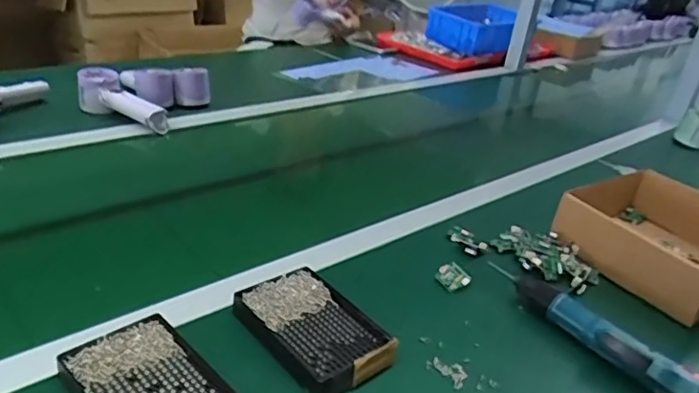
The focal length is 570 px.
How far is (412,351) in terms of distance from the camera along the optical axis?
21.00 inches

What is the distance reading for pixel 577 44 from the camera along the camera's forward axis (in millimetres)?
1979

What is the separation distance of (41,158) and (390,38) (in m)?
1.139

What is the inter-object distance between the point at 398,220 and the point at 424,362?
0.272 m

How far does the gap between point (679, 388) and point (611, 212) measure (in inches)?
15.23

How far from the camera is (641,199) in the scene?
812 mm

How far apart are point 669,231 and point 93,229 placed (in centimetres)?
77.1

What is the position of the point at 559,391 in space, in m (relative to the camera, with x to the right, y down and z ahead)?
(0.189, 0.175, 0.510)

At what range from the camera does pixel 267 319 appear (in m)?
0.520

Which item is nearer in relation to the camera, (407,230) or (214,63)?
(407,230)

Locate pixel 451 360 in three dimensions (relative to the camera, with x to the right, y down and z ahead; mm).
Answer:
(95, 152, 525)

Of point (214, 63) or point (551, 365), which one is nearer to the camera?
point (551, 365)

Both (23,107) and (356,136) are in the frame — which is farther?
(356,136)

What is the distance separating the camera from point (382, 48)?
5.534 ft

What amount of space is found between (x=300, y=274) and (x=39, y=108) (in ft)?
2.330

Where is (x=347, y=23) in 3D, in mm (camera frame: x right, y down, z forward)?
(-5, -491, 1614)

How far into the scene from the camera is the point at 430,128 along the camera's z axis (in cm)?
122.9

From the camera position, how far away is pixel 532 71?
1.728 meters

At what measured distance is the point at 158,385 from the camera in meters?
0.444

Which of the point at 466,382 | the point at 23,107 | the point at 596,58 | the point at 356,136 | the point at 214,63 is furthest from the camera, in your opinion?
the point at 596,58

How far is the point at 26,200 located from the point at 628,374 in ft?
2.479

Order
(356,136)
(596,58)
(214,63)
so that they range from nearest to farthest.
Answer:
(356,136), (214,63), (596,58)

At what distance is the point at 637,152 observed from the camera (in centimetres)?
113.9
